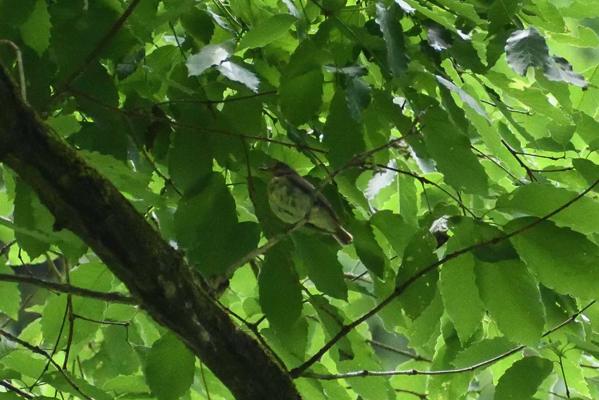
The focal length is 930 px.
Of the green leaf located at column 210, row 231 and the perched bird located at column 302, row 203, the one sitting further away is the perched bird.
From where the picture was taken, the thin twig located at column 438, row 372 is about 103.1 centimetres away.
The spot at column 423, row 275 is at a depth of 94.0 centimetres.
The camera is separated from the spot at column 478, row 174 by 91.5 centimetres.
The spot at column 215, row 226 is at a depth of 94.9 centimetres.
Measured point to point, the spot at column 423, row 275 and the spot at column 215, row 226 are 21.8 centimetres apart.
